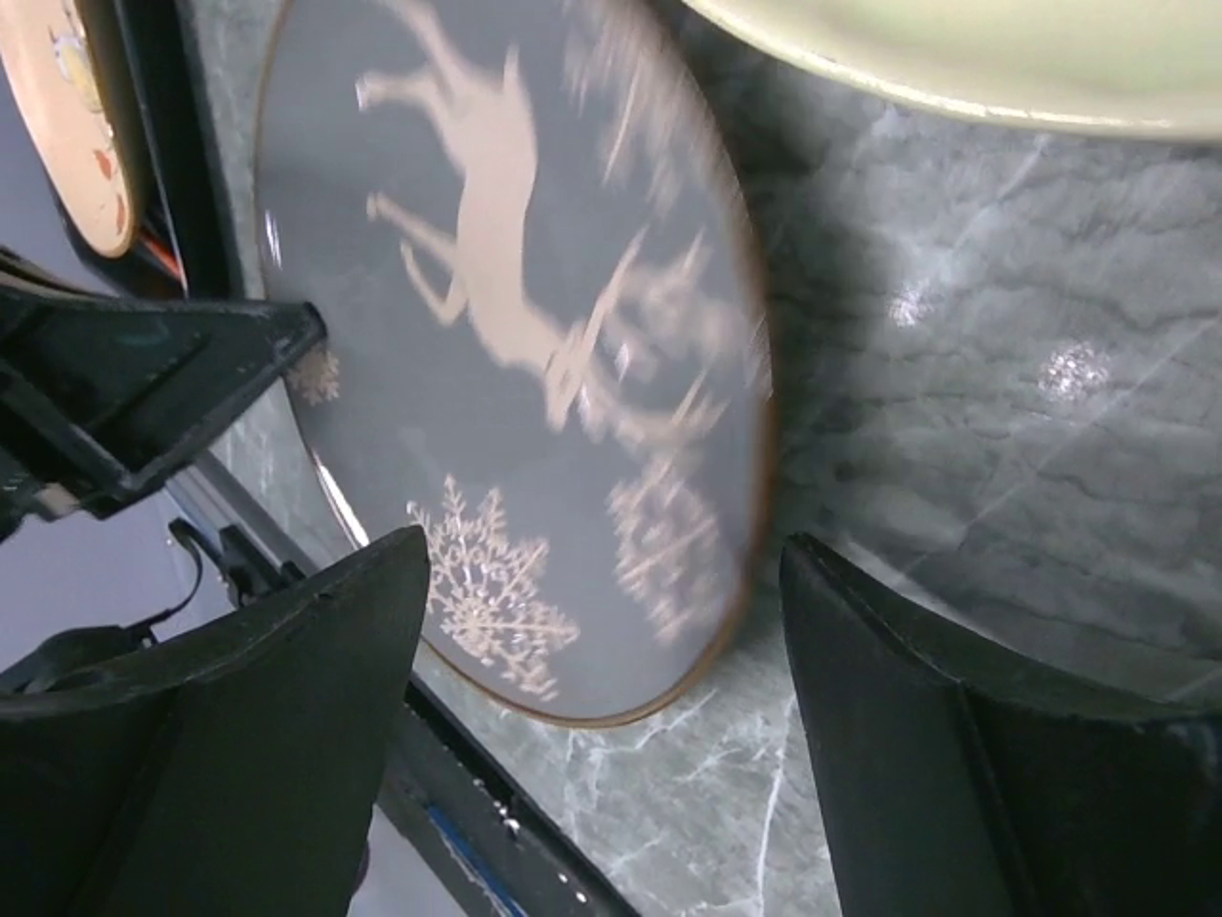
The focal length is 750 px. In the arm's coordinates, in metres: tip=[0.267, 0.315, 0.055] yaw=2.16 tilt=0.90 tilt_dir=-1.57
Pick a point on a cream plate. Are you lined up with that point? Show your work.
Cream plate: at (1131, 67)
Spot straight below the gripper: (713, 492)
Gap right in the picture ≈ 0.074 m
Gap up in the picture ≈ 0.082 m
Picture right, in the arm's axes = (cos(yaw), sin(yaw)) = (cos(2.16), sin(2.16)) = (-0.556, 0.831)
Picture up, in the arm's axes = (-sin(yaw), cos(yaw)) = (-0.831, -0.556)
Move = gap right × picture right + gap up × picture up = 0.074 × (-0.556, 0.831) + 0.082 × (-0.831, -0.556) = (-0.109, 0.016) m
New position = tip + move = (0.267, 0.315) + (-0.109, 0.016) = (0.158, 0.331) m
Length of the move = √((-0.109)² + 0.016²) = 0.110 m
Lined up (within 0.02 m)? 0.110 ≥ 0.02, so no
